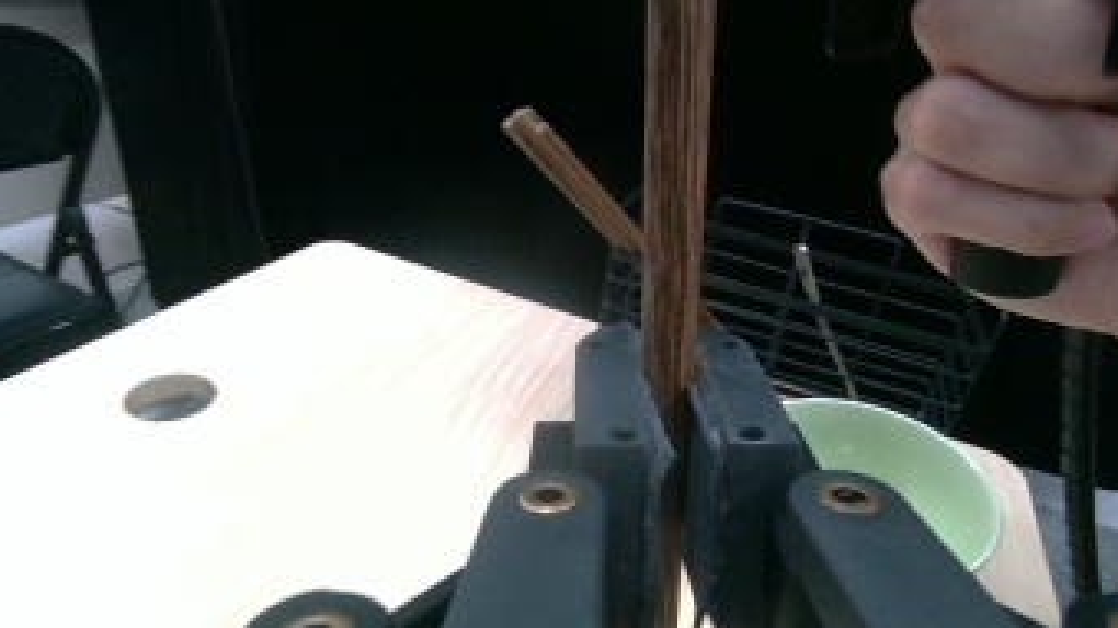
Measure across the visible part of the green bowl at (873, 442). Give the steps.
Real size ≈ 10.5 cm
Edges: (804, 398), (997, 530)
Apparent size = √((997 - 804)² + (530 - 398)²) = 234 px
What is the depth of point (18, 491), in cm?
34.7
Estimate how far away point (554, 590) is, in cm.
5.9
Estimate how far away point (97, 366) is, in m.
0.44
